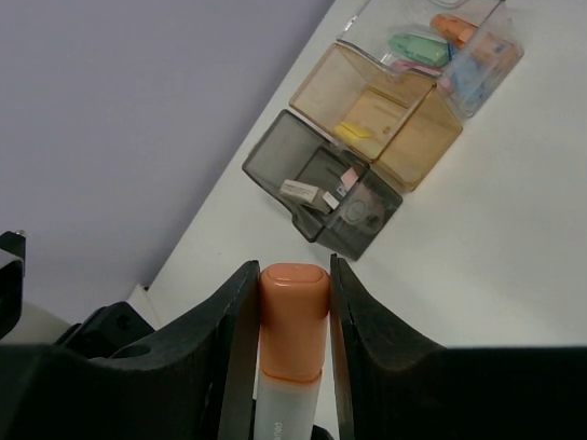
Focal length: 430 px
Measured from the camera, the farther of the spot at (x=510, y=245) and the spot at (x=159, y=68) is the spot at (x=159, y=68).
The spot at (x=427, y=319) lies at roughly 0.320 m from the camera.
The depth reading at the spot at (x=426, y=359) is 0.037 m.
